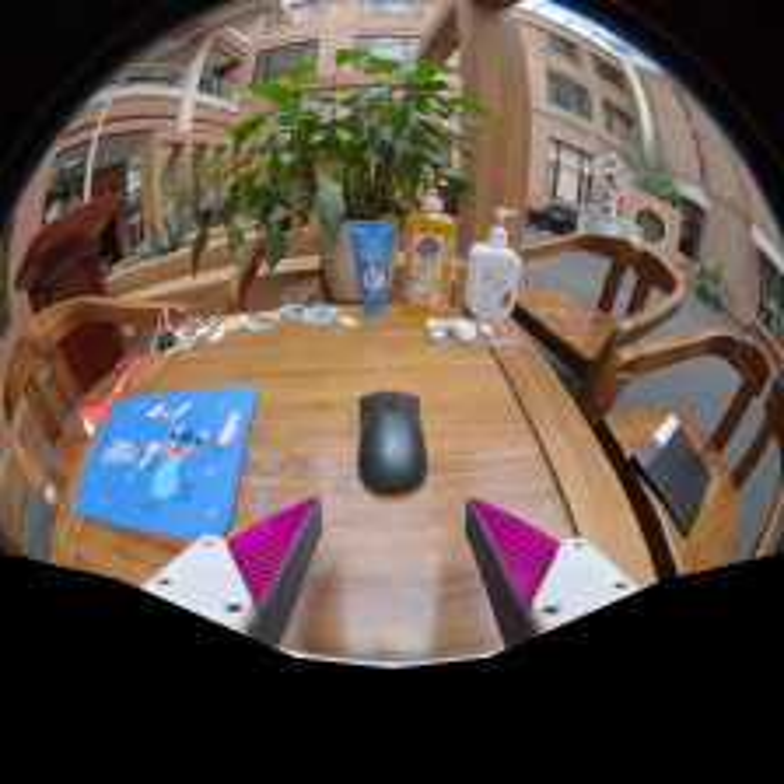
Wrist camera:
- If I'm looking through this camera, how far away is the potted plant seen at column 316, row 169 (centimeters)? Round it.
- Around 66 centimeters
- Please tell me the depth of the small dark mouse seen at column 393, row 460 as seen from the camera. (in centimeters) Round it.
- Around 25 centimeters
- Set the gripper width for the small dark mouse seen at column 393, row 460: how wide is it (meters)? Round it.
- Around 0.05 meters
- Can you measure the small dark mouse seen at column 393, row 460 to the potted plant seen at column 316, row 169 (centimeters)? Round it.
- Around 81 centimeters
